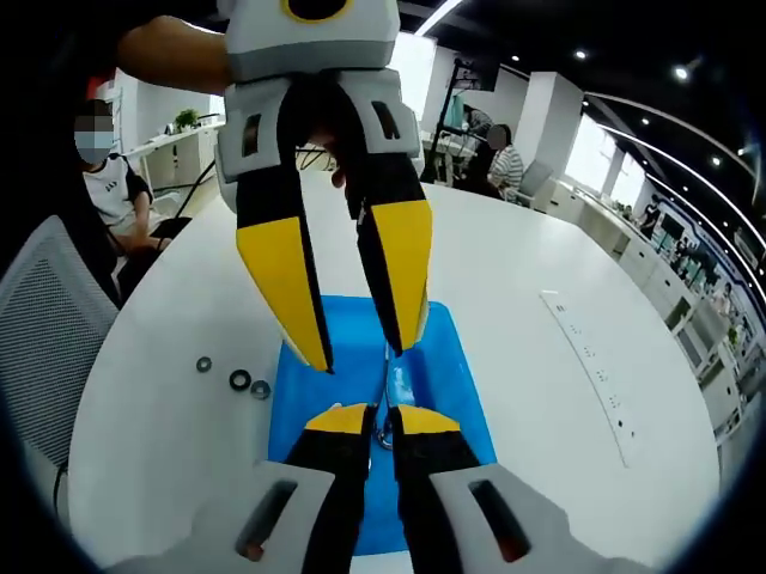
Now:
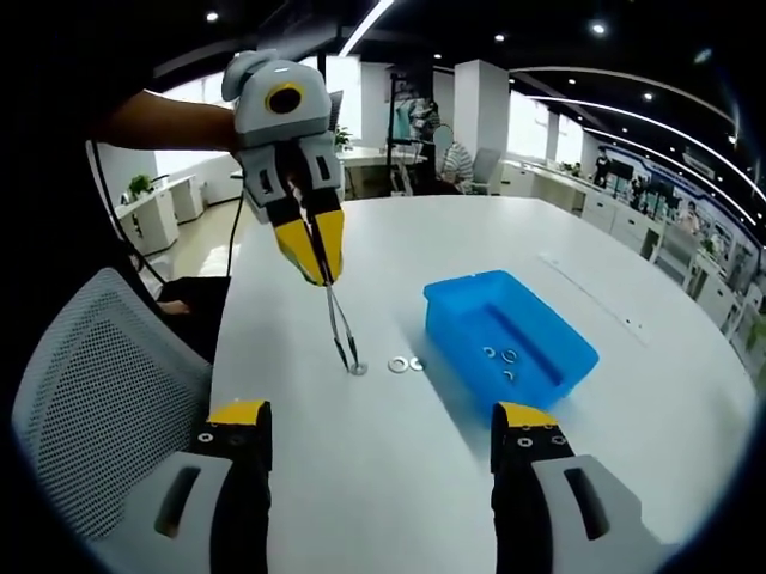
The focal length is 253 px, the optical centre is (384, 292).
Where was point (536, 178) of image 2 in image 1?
[585, 208]
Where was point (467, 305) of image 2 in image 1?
[372, 338]
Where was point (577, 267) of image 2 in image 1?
[587, 322]
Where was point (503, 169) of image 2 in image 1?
[555, 188]
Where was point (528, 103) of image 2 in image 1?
[597, 131]
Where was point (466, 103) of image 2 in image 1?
[533, 112]
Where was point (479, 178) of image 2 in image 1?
[525, 189]
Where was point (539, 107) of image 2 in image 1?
[607, 138]
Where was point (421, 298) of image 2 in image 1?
hidden
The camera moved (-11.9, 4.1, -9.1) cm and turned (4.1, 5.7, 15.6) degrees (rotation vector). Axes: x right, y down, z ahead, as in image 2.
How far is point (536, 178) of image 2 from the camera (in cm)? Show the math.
Same point in image 1: (585, 208)
Lens distortion: too large to triangulate
Depth: about 245.6 cm
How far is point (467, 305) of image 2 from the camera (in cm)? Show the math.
Same point in image 1: (372, 338)
Lens distortion: small
With the camera's turn undone = (372, 338) rotated by (-4.1, -5.7, -15.6) degrees = (362, 362)
Shift in x = 362 - 467 = -105 px
Pixels from centre = 362 - 384 = -22 px
Depth = (focal length * move right - pixels from centre * move ahead) / shift = (253 * (-11.9) - (-22) * (-9.1)) / (-105) = (-3010.7 - 200.2) / (-105) = -3210.9 / (-105) = 30.6 cm
